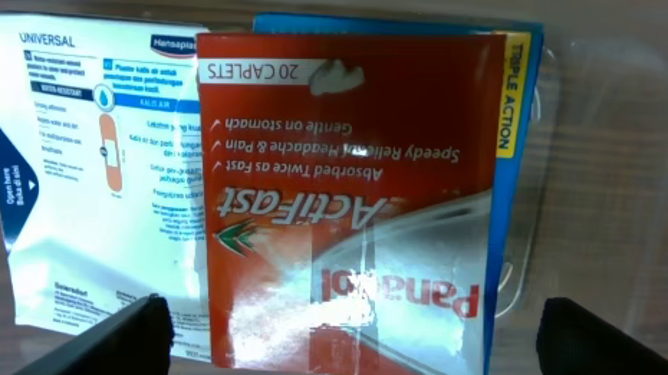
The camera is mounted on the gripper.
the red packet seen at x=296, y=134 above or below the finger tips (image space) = Above.
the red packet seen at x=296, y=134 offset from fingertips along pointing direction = 4 cm.
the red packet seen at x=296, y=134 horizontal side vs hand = Left.
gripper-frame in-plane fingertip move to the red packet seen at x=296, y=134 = Left 1 cm, up 3 cm.
